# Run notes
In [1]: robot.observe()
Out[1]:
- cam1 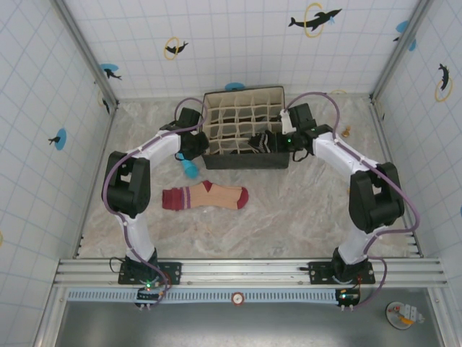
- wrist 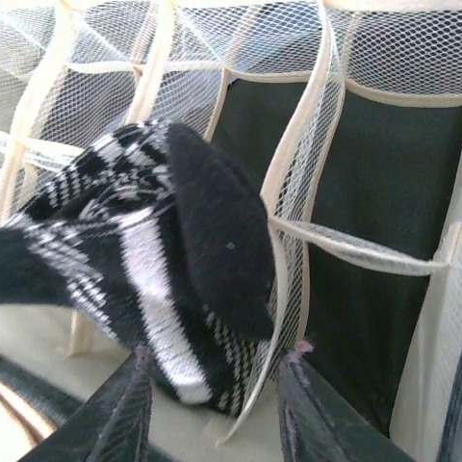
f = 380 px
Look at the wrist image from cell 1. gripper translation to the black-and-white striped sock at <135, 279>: left: 2.2 centimeters, up: 1.4 centimeters, forward: 1.9 centimeters
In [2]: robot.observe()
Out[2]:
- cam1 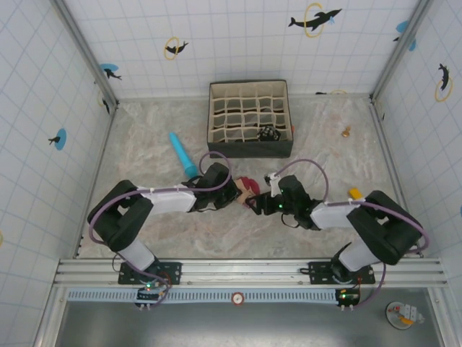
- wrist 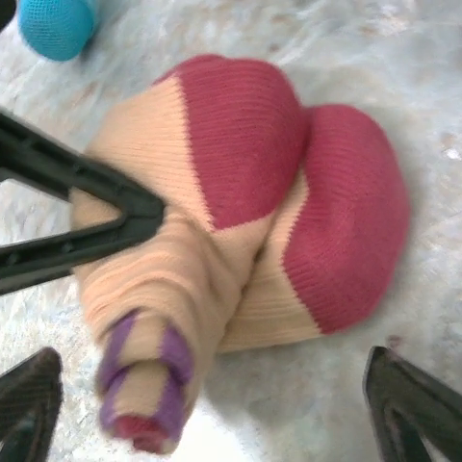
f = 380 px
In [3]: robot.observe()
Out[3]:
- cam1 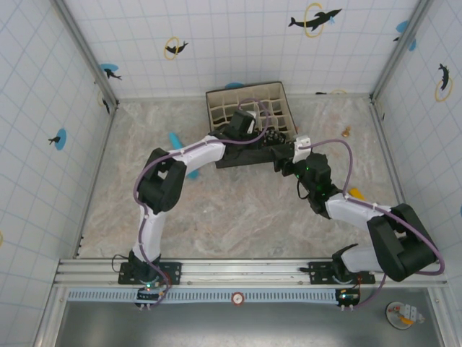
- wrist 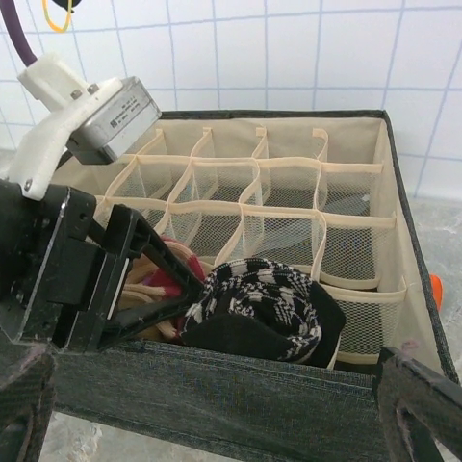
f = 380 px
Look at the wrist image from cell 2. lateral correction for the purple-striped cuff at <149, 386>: left
